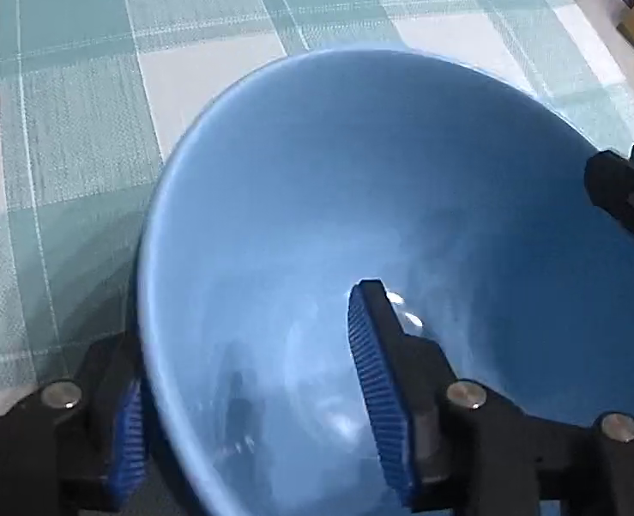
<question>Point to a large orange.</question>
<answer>I can't find the large orange in this picture.</answer>
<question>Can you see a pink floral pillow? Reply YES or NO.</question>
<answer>NO</answer>
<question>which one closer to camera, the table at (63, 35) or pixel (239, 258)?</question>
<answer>Pixel (239, 258)</answer>
